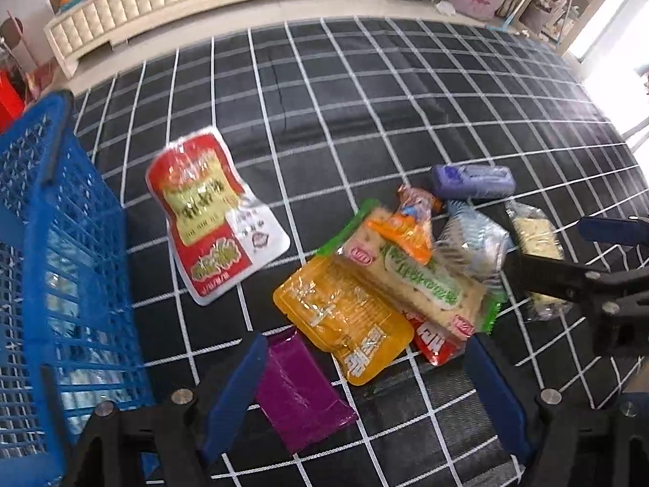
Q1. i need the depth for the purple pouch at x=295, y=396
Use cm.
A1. Around 17.7 cm.

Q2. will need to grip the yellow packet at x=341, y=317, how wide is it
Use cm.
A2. Just about 5.3 cm.

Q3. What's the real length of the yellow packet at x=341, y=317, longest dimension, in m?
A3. It's 0.088 m long.

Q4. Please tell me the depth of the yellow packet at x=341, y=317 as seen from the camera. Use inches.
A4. Maybe 7.8 in.

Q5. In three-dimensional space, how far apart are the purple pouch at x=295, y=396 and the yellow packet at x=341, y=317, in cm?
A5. 6.2 cm

